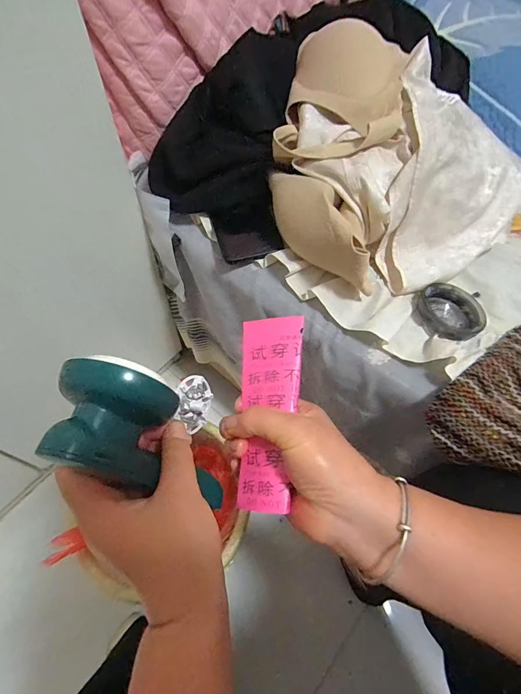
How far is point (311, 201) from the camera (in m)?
0.386
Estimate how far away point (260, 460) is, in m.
0.275
